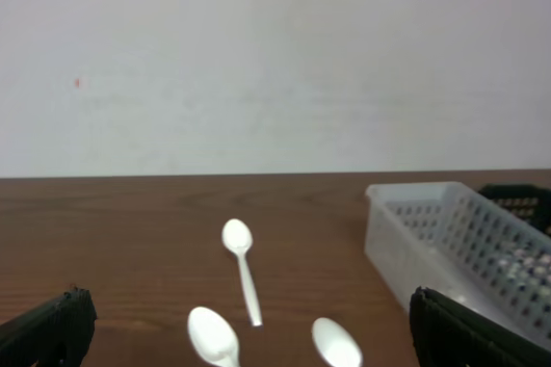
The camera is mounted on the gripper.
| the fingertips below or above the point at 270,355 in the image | Above |
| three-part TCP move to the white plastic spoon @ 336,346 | Right by 80 millimetres, down by 189 millimetres and forward by 138 millimetres |
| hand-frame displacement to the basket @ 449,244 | Right by 256 millimetres, down by 179 millimetres and forward by 280 millimetres |
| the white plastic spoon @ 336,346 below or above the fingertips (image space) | Below |
